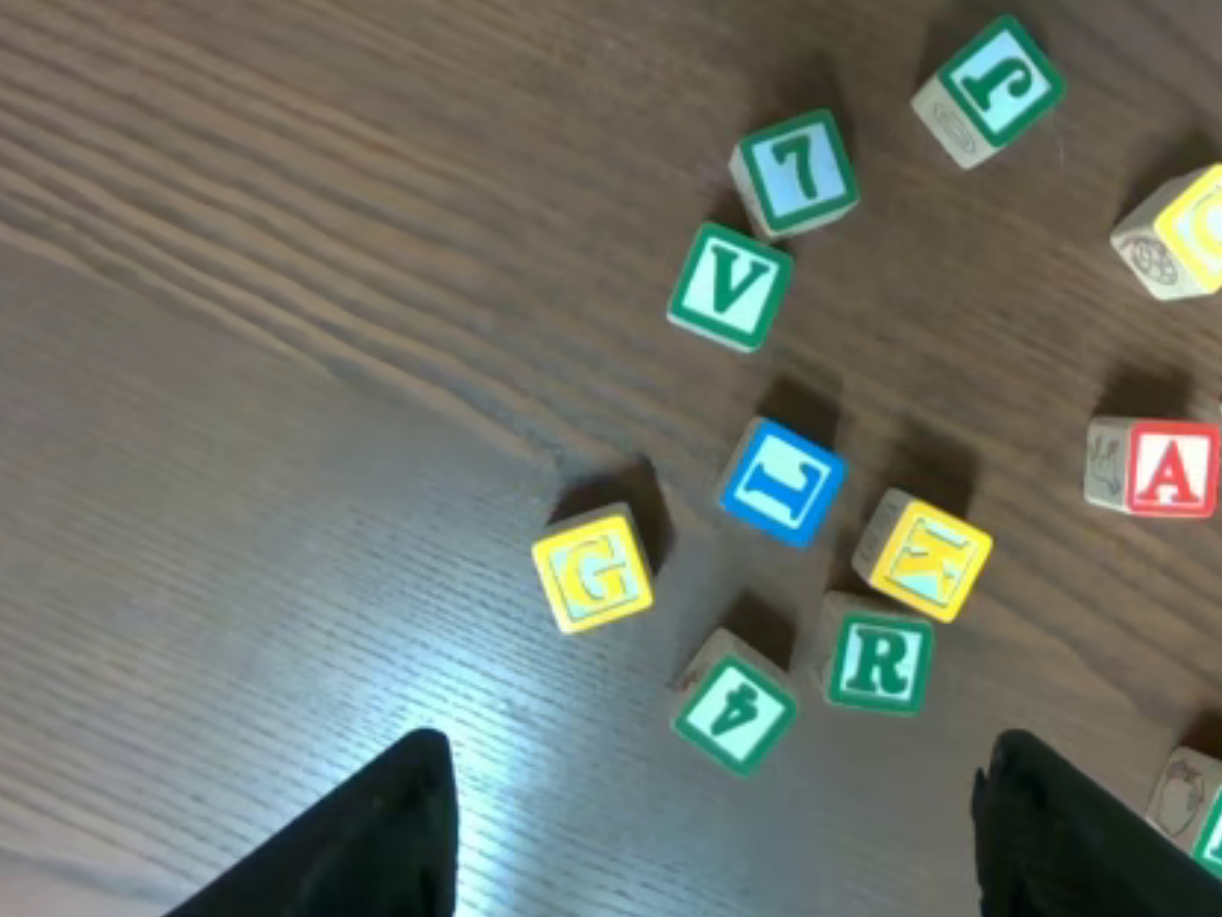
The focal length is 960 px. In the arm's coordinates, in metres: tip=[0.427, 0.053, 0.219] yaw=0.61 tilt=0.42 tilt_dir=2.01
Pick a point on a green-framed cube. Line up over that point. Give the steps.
Green-framed cube: pixel (738, 271)
Where the gripper would land: (651, 516)
Offset right in the image ≈ 0.025 m
Offset up in the image ≈ 0.078 m
Image right, in the arm's axes = (cos(yaw), sin(yaw)) = (cos(0.61), sin(0.61)) = (0.820, 0.573)
Image up, in the arm's axes = (-sin(yaw), cos(yaw)) = (-0.573, 0.820)
Move = offset right × image right + offset up × image up = 0.025 × (0.820, 0.573) + 0.078 × (-0.573, 0.820) = (-0.024, 0.078) m
Goal = tip + move = (0.427, 0.053) + (-0.024, 0.078) = (0.403, 0.131) m
Distance to move = √((-0.024)² + 0.078²) = 0.082 m
Lined up to begin with (within 0.02 m)? 0.082 ≥ 0.02, so no
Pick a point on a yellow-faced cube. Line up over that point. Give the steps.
Yellow-faced cube: pixel (588, 551)
Where the gripper would land: (651, 516)
Offset right in the image ≈ -0.020 m
Offset up in the image ≈ -0.007 m
Image right, in the arm's axes = (cos(yaw), sin(yaw)) = (cos(0.61), sin(0.61)) = (0.820, 0.573)
Image up, in the arm's axes = (-sin(yaw), cos(yaw)) = (-0.573, 0.820)
Move = offset right × image right + offset up × image up = -0.020 × (0.820, 0.573) + (-0.007) × (-0.573, 0.820) = (-0.012, -0.017) m
Goal = tip + move = (0.427, 0.053) + (-0.012, -0.017) = (0.415, 0.036) m
Distance to move = √((-0.012)² + (-0.017)²) = 0.021 m
Lined up to begin with (within 0.02 m)? 0.021 ≥ 0.02, so no
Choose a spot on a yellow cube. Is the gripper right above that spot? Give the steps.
Yellow cube: pixel (920, 554)
Where the gripper would land: (651, 516)
Offset right in the image ≈ 0.083 m
Offset up in the image ≈ -0.008 m
Image right, in the arm's axes = (cos(yaw), sin(yaw)) = (cos(0.61), sin(0.61)) = (0.820, 0.573)
Image up, in the arm's axes = (-sin(yaw), cos(yaw)) = (-0.573, 0.820)
Move = offset right × image right + offset up × image up = 0.083 × (0.820, 0.573) + (-0.008) × (-0.573, 0.820) = (0.073, 0.041) m
Goal = tip + move = (0.427, 0.053) + (0.073, 0.041) = (0.500, 0.094) m
Distance to move = √(0.073² + 0.041²) = 0.084 m
Lined up (within 0.02 m)? 0.084 ≥ 0.02, so no
